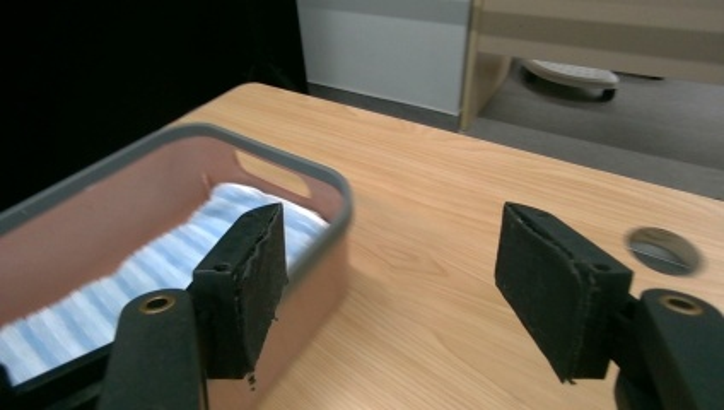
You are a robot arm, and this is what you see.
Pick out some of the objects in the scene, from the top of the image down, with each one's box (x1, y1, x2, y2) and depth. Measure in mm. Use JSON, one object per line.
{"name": "black curtain", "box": [0, 0, 307, 210], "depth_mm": 1138}
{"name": "blue striped cloth", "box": [0, 183, 328, 384], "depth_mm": 239}

